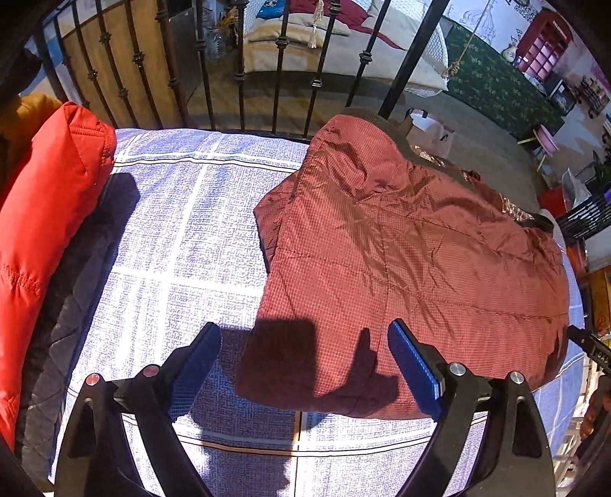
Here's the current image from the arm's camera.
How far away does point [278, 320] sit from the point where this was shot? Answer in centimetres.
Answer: 14.0 centimetres
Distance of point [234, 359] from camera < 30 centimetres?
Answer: Yes
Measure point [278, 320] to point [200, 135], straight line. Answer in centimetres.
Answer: 29.7 centimetres
